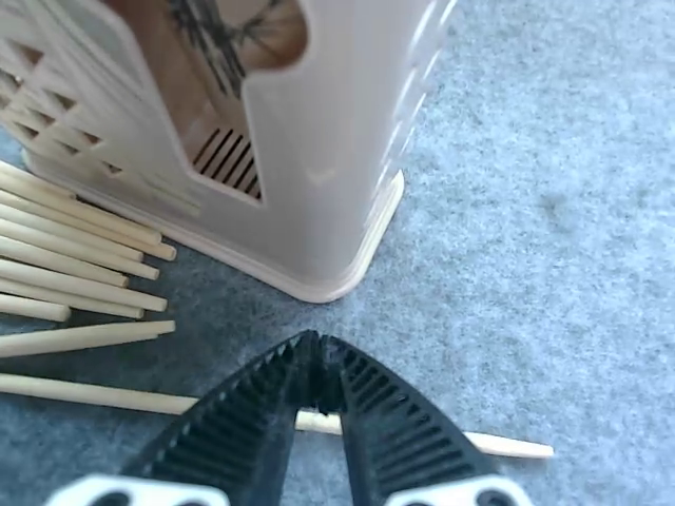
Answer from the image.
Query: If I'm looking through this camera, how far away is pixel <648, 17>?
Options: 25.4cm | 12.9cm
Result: 25.4cm
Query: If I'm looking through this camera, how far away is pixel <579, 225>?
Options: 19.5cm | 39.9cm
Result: 19.5cm
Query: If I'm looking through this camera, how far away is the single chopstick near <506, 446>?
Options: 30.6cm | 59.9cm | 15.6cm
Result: 15.6cm
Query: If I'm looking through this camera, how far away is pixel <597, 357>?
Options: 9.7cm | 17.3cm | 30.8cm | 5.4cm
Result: 17.3cm
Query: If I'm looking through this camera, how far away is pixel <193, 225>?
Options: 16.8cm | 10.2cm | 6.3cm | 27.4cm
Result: 16.8cm
